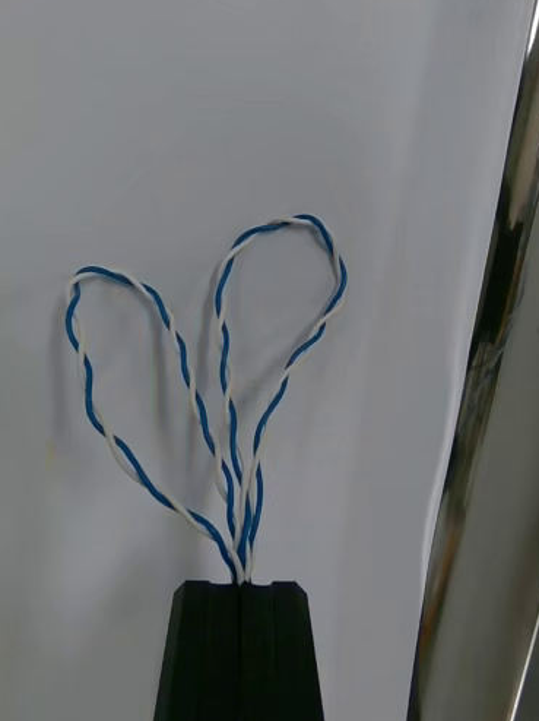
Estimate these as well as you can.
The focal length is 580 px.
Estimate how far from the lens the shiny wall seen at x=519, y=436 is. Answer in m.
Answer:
Roughly 0.135 metres
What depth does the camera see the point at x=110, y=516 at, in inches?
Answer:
Roughly 5.1 inches
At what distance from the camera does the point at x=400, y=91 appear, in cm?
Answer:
Roughly 12.3 centimetres
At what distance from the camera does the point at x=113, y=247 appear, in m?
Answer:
Roughly 0.117 metres
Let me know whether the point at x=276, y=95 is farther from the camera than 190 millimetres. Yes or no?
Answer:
No
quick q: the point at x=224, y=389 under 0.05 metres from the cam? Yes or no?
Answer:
No
